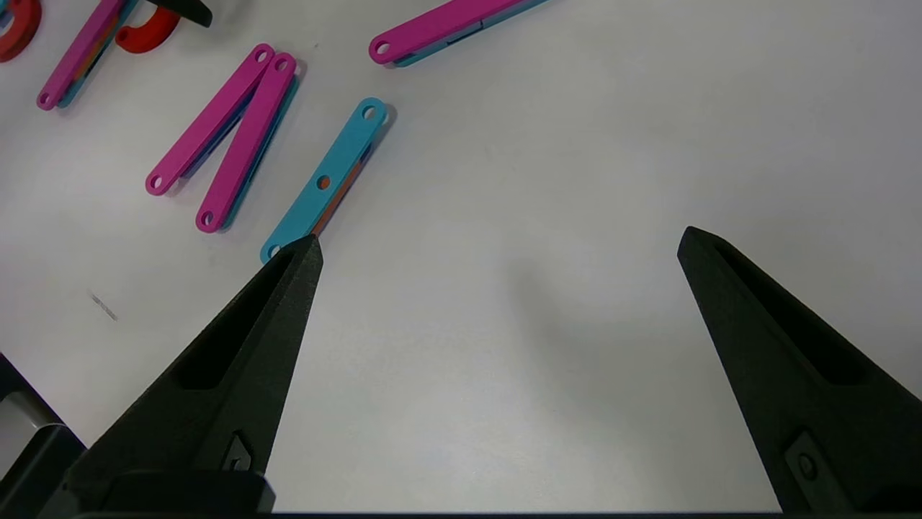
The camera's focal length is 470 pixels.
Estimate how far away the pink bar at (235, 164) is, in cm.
30.7
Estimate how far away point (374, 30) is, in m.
0.309
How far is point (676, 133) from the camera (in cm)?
23.9
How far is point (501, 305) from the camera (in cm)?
24.2
